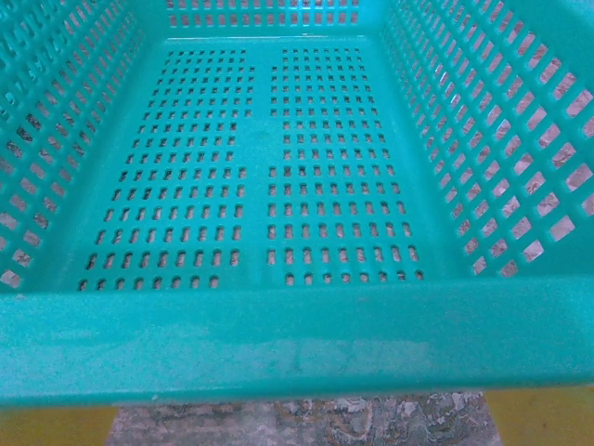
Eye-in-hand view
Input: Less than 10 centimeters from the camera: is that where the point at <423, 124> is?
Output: Nope
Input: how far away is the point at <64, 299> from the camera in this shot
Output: I'd say 6.1 centimeters.
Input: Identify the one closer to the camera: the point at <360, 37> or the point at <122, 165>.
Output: the point at <122, 165>
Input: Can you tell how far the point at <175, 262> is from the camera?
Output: It's about 18.1 centimeters away.
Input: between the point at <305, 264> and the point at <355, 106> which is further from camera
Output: I think the point at <355, 106>.
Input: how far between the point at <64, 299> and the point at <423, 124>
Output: Roughly 21.3 centimeters in a straight line.
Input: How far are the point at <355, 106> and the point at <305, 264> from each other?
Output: ~13.9 centimeters
